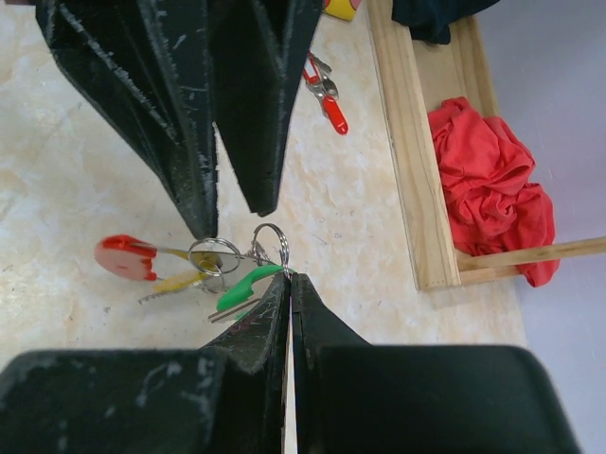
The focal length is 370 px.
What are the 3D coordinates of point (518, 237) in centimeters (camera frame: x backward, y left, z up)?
(-51.0, -29.9, -1.1)

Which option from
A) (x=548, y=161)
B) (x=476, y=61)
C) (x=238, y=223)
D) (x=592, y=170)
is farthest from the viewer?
(x=476, y=61)

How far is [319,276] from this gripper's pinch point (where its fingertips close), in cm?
22.5

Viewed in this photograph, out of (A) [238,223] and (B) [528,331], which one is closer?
(A) [238,223]

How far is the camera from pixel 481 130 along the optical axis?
46.9cm

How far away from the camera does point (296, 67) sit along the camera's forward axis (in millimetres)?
119

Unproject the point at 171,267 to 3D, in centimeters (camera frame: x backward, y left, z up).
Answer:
(-28.6, 10.1, -2.9)

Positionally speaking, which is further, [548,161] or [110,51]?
[548,161]

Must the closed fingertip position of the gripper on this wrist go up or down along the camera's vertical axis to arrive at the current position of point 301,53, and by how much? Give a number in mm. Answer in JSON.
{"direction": "up", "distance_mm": 76}

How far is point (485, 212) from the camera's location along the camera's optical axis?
472 mm

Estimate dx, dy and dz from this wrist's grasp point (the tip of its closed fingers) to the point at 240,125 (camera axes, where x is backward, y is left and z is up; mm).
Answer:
(12, 20, 59)

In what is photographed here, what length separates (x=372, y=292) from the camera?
16.18 inches

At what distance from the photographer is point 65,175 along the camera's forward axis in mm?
256

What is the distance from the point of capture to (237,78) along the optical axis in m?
0.13

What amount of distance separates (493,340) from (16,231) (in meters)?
0.58

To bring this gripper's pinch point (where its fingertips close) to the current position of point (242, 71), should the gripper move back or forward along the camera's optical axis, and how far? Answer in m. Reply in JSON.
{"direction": "back", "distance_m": 0.023}

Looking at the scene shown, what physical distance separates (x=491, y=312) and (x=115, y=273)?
52.1 cm

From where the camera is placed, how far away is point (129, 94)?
0.412ft

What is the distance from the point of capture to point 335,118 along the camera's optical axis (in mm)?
429

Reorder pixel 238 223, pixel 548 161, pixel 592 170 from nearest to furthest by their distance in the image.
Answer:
pixel 238 223, pixel 592 170, pixel 548 161

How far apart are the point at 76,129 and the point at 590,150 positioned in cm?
64.6

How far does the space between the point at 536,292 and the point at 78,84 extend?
675 millimetres

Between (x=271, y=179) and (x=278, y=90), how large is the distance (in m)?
0.03

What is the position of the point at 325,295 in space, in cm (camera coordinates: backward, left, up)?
(-37.0, -2.2, -6.5)

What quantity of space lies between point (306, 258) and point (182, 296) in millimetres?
128

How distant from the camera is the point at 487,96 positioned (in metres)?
0.61

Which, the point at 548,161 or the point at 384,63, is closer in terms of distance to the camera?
the point at 384,63
